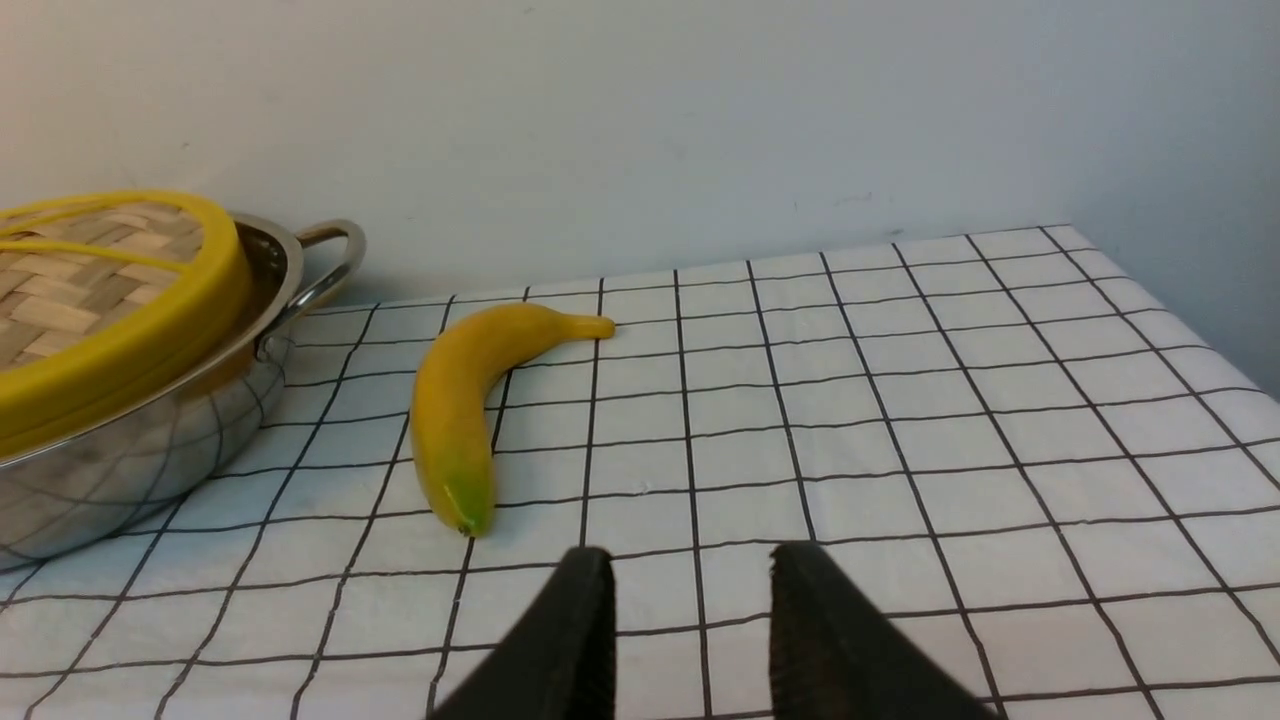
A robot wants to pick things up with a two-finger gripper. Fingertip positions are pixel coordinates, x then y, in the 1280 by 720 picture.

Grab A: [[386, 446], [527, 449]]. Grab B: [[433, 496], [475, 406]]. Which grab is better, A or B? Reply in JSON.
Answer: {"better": "A", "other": "too_narrow"}

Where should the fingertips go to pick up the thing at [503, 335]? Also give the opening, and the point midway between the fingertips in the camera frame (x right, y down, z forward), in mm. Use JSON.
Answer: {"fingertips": [[383, 435], [536, 454]], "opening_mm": 81, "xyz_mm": [-95, 32, 428]}

